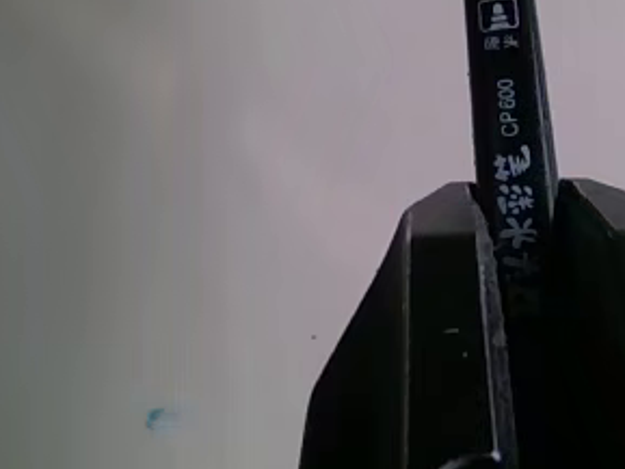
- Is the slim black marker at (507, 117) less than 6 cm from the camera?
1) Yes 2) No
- 2) No
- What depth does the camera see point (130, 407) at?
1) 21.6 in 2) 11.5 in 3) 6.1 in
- 3) 6.1 in
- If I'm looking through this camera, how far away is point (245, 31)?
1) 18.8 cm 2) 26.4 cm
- 1) 18.8 cm
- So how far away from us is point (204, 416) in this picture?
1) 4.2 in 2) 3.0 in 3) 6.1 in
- 3) 6.1 in
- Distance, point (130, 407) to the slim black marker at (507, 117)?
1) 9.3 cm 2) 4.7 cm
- 1) 9.3 cm
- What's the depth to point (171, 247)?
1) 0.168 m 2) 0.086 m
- 1) 0.168 m
